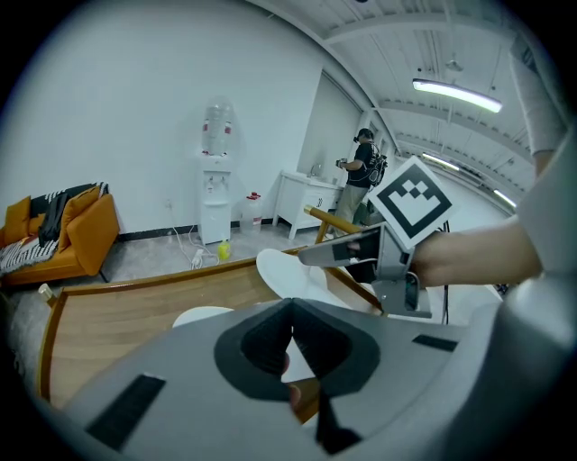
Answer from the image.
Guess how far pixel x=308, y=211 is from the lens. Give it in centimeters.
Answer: 43.0 cm
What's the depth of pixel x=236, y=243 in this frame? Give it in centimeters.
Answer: 143.4 cm
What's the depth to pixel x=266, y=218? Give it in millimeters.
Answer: 1937 mm
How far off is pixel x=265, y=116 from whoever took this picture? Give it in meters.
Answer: 1.230 m
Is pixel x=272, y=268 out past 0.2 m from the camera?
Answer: Yes
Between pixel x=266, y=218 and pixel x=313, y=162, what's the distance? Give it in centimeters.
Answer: 117.8 cm
